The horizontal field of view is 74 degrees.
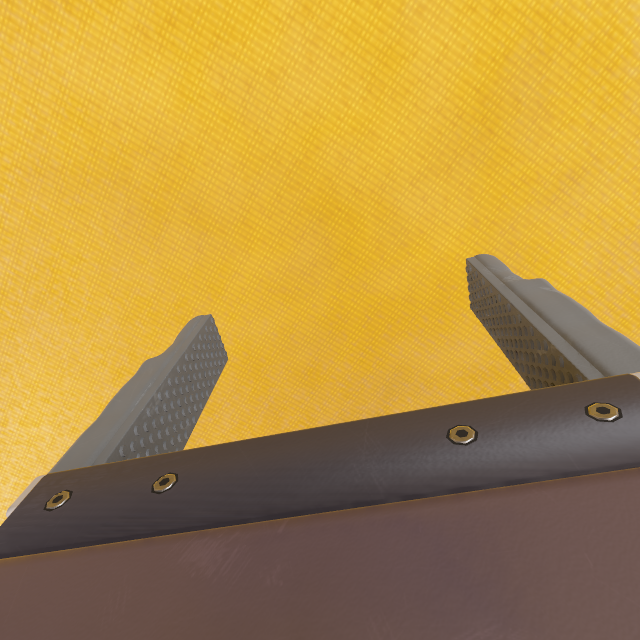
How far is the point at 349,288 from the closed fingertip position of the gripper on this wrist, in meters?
0.090

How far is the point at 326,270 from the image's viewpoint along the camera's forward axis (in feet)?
0.882

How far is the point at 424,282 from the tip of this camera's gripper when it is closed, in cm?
10.4

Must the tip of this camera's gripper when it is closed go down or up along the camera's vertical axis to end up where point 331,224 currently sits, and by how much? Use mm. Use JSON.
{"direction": "up", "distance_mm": 55}

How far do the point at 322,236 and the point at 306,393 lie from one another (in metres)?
0.116

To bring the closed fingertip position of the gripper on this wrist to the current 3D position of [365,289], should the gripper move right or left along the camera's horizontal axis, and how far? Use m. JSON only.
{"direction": "right", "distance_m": 0.021}

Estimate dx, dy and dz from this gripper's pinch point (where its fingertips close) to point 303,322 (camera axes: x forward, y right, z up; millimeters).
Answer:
(99, -20, -5)

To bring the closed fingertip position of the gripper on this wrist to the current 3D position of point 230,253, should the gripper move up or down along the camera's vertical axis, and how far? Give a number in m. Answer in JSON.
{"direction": "up", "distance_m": 0.038}

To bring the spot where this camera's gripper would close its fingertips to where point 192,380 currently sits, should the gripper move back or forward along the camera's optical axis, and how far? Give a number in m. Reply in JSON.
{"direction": "back", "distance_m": 0.028}

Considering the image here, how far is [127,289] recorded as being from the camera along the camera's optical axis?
0.920ft

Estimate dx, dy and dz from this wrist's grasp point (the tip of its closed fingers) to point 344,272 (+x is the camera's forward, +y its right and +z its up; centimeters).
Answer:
(8.3, 0.7, 2.7)

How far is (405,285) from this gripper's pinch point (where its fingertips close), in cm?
9.9

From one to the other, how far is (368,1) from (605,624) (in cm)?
25.5

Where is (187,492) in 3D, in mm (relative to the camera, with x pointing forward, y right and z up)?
(69, -22, -28)

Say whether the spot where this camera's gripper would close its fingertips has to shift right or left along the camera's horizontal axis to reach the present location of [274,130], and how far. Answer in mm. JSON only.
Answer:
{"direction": "left", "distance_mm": 34}

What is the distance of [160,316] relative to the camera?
0.287 meters

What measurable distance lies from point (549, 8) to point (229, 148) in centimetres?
17.8

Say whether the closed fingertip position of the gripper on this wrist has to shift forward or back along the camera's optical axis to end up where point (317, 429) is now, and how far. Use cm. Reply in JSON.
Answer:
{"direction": "back", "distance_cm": 11.0}

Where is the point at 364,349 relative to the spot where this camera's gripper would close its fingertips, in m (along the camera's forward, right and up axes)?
(0.105, 0.022, -0.024)

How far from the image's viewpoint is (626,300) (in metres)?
0.268
